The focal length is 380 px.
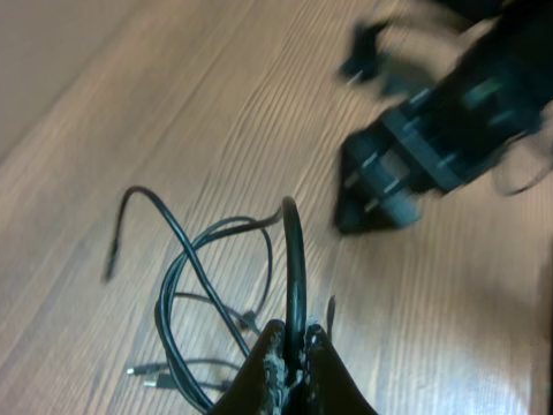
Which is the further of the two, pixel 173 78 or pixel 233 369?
pixel 173 78

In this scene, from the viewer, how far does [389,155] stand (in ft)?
0.771

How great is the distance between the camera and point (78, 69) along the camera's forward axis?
58.8cm

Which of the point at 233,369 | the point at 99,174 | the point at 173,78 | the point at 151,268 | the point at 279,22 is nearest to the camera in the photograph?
the point at 233,369

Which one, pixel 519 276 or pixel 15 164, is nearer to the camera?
pixel 519 276

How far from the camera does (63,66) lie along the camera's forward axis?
1.841 feet

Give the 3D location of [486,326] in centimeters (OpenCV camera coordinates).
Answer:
(26.2, 14.9, 44.7)

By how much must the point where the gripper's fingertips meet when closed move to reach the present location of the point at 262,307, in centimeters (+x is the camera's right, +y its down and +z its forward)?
(-2.2, 8.5, 35.2)

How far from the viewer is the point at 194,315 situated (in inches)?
17.33

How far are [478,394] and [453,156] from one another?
0.333 m

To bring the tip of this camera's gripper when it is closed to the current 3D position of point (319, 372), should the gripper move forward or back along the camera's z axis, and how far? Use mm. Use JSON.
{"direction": "back", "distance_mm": 28}

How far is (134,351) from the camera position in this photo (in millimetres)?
422

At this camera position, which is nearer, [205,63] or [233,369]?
[233,369]

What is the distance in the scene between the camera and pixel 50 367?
0.412 meters

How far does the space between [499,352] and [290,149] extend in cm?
37.7

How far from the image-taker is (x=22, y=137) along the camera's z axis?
0.532 m

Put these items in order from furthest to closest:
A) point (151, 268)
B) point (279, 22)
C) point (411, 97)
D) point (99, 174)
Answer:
point (279, 22) → point (99, 174) → point (151, 268) → point (411, 97)

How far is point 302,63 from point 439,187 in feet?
1.518

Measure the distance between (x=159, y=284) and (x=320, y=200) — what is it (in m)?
0.231

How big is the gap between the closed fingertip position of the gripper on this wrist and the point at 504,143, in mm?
196

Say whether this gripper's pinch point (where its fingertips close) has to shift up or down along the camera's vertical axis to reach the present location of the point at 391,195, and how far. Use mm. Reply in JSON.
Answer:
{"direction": "up", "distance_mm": 41}

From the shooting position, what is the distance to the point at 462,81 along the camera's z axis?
210 millimetres

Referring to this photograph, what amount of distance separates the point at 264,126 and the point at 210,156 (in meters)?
0.094

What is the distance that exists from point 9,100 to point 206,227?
0.301 metres

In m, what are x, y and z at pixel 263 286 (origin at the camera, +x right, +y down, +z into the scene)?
(-0.015, 0.096, 0.458)

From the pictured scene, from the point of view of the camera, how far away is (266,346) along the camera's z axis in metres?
0.078

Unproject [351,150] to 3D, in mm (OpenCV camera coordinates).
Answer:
(48, -36, 236)
